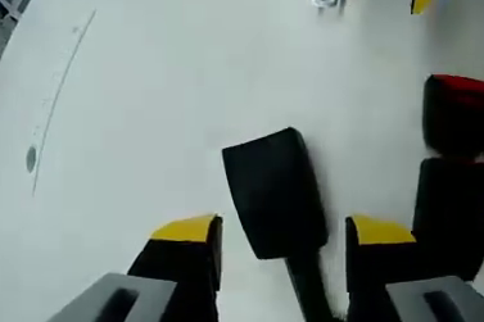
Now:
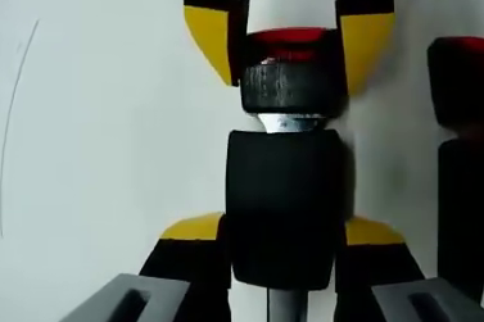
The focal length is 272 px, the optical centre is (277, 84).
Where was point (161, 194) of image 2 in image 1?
[199, 170]
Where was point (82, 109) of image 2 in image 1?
[138, 93]
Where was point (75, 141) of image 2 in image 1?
[127, 119]
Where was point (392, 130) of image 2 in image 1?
[391, 142]
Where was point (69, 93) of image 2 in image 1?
[127, 78]
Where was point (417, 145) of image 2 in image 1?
[410, 158]
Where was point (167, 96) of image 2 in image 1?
[216, 93]
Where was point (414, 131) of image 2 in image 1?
[409, 146]
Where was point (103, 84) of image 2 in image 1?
[160, 75]
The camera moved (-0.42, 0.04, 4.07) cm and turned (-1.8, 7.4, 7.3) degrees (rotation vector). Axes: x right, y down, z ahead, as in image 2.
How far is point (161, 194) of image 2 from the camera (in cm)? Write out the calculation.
In image 1: (199, 170)
Lens distortion: too large to triangulate
Depth by eye ≈ 14.5 cm
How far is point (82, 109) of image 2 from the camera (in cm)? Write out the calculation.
In image 1: (138, 93)
Lens distortion: too large to triangulate
Depth by eye ≈ 17.8 cm
